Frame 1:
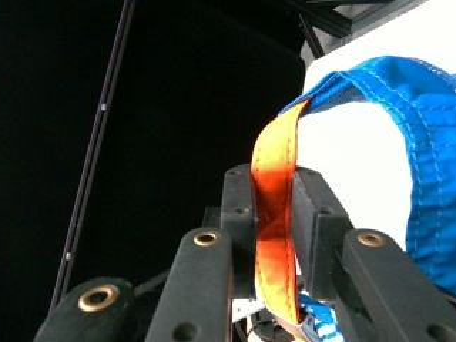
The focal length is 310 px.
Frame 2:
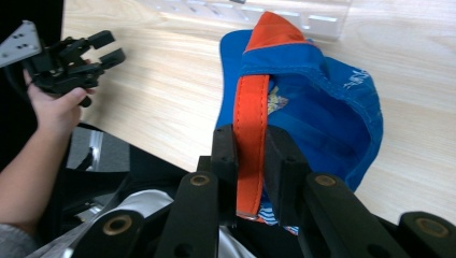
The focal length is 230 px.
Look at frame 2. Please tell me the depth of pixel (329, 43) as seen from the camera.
28.7 centimeters
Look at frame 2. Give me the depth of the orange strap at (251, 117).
11.5 centimeters
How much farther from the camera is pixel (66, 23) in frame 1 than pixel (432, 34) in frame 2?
84.5 centimeters
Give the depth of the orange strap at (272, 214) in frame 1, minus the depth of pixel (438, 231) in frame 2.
6.9 centimeters
